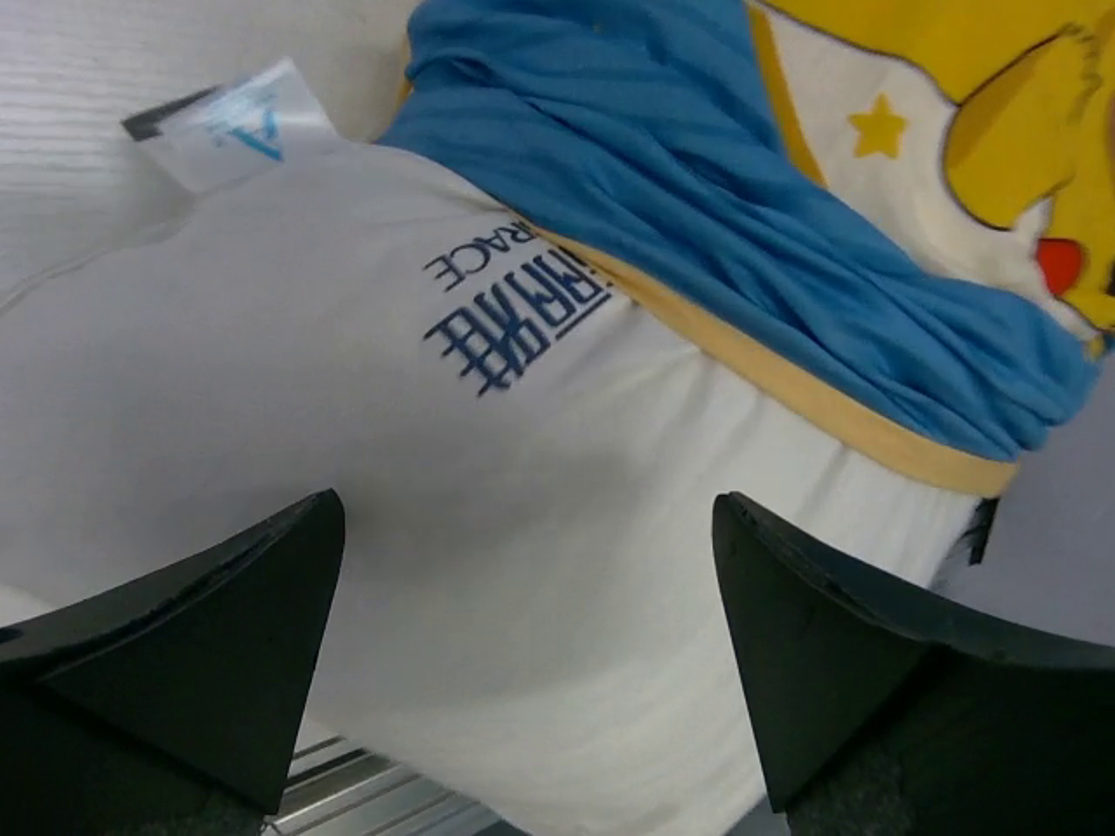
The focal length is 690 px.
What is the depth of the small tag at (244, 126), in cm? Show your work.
Actual span: about 7.1 cm
Opposite edges: (155, 161), (316, 99)
Span in pixels = sqrt((316 - 155)^2 + (161 - 99)^2) = 173 px
Depth = focal length * actual span / span in pixels = 690 * 7.1 / 173 = 28.3 cm
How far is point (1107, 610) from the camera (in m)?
0.692
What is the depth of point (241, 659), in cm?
10.0
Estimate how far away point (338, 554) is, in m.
0.146
